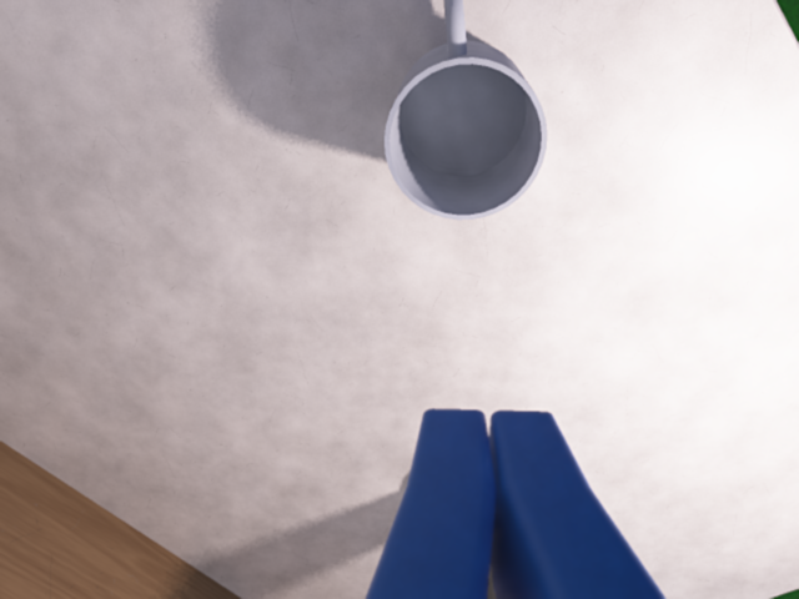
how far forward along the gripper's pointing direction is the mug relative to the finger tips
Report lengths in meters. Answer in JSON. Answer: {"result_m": 0.32}
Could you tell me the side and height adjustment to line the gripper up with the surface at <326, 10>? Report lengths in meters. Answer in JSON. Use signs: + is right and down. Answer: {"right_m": -0.07, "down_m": -0.08}
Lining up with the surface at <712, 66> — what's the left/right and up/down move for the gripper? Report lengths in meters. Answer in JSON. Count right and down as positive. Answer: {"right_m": 0.16, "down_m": -0.05}
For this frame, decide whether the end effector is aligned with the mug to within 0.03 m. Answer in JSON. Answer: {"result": true}
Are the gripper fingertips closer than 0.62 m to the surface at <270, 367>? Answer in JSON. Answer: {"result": true}
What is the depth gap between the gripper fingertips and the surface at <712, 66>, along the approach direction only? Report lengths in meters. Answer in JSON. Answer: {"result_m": 0.31}
